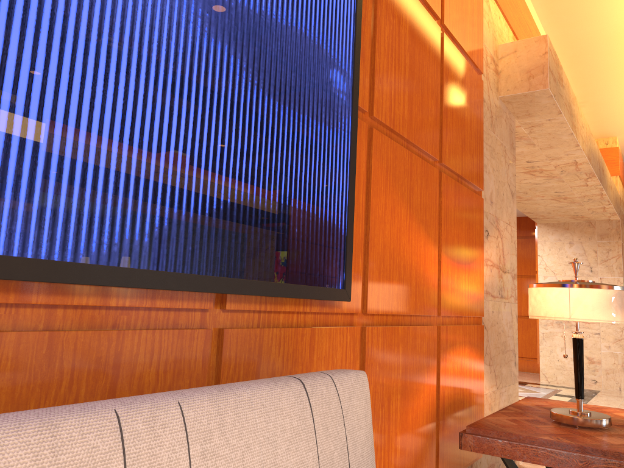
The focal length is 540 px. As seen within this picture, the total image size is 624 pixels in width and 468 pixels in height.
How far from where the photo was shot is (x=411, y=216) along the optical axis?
2493 millimetres

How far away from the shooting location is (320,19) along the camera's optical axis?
1809 mm

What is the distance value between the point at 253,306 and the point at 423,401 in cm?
134

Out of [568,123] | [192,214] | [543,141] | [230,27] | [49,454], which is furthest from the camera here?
[543,141]

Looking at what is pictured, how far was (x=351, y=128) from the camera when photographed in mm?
1942

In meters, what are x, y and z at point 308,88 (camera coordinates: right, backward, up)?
(-0.01, -1.73, 0.40)

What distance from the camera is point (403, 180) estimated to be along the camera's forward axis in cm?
244

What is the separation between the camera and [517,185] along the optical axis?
6888 mm

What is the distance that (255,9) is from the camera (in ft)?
4.98

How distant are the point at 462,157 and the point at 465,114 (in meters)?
0.28

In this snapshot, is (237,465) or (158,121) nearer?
(237,465)

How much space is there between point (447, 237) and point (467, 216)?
1.20 feet

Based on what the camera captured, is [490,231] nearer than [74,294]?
No

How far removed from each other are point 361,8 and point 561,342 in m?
8.65

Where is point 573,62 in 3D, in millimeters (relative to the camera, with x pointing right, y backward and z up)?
(3195, -6592, 1831)

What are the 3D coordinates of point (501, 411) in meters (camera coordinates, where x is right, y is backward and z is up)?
(1.01, -2.88, -1.06)

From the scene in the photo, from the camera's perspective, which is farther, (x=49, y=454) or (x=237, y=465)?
(x=237, y=465)

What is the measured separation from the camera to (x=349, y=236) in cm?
188

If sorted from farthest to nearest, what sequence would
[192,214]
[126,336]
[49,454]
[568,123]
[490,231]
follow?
[568,123]
[490,231]
[192,214]
[126,336]
[49,454]

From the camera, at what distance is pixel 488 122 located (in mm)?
3829

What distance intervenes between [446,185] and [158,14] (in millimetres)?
2017

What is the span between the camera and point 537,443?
228cm

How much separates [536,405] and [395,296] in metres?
1.45
